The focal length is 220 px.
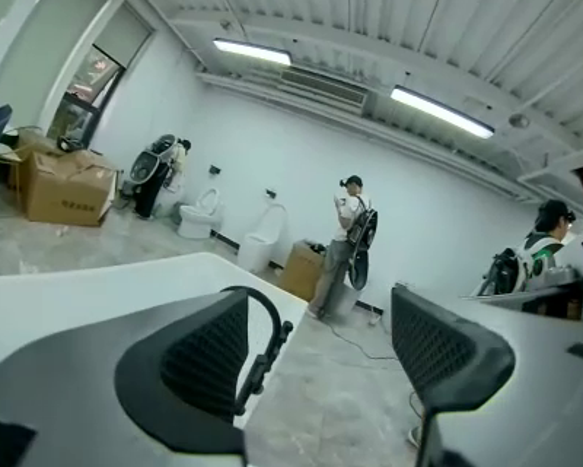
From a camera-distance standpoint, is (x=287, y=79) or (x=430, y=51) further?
(x=287, y=79)

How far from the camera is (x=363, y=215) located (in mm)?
2193

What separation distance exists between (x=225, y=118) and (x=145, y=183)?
182.7 cm

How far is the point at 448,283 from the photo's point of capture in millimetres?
2942

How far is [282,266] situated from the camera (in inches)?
138.09

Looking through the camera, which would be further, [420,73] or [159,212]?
[159,212]

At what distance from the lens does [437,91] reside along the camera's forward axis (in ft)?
5.863

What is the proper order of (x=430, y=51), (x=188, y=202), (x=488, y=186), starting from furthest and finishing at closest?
(x=188, y=202), (x=488, y=186), (x=430, y=51)

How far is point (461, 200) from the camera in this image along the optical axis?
9.321 feet

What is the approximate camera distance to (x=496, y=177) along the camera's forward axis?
2.264 metres

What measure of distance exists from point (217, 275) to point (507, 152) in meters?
3.699

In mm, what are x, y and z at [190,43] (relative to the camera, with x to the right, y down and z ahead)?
(-1733, -2881, 2563)

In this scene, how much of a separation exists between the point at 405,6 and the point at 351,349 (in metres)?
3.086

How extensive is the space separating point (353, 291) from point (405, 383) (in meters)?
1.168

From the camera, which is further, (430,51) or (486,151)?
(486,151)

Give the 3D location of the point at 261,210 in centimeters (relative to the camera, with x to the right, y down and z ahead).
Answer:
(-48.3, -35.6, 354.5)

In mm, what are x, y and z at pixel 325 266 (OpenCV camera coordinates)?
(367, 362, 2405)

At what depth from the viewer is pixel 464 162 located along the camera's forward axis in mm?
2380

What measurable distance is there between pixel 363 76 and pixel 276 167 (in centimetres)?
191.5

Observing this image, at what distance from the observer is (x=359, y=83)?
6.792 feet

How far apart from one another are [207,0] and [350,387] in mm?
4206

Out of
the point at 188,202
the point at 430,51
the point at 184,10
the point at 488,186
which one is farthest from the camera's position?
the point at 188,202

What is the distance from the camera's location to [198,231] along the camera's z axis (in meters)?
3.213
